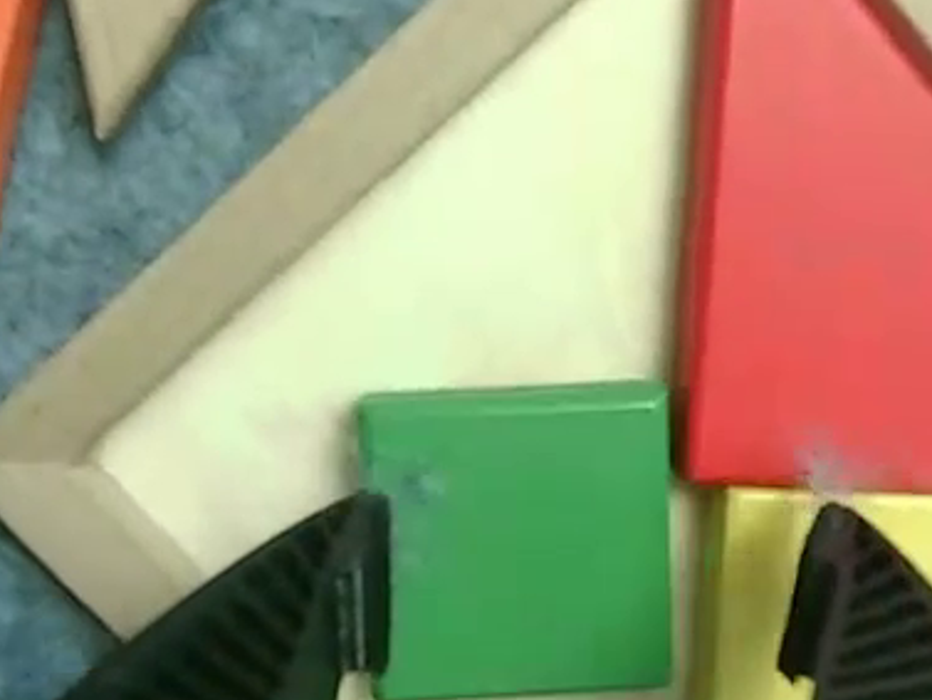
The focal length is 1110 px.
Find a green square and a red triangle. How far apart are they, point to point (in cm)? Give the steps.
Green square: at (527, 490), depth ≈ 12.4 cm
Red triangle: at (896, 330), depth ≈ 12.4 cm
Difference across the image ≈ 4.5 cm
Depth difference = 12.4 - 12.4 = 0.0 cm
Total distance = √(difference across the image² + depth difference²) = √(4.5² + 0.0²) = 4.5 cm
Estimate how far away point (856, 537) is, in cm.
11.1
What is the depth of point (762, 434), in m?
0.125
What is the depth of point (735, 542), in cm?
12.6
